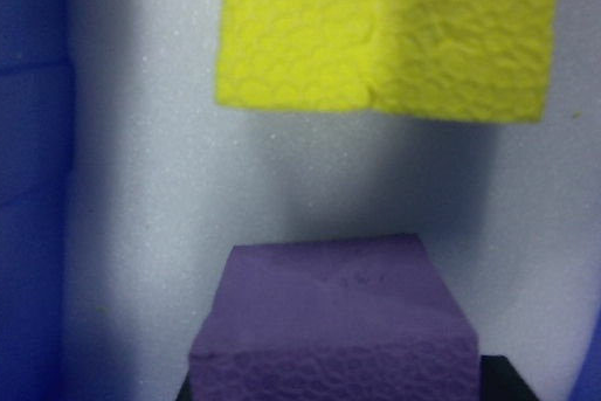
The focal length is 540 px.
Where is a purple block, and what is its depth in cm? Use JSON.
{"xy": [333, 355], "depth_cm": 11.3}
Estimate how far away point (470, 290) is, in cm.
17.5
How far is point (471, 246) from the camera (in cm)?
17.0
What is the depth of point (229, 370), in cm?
11.2
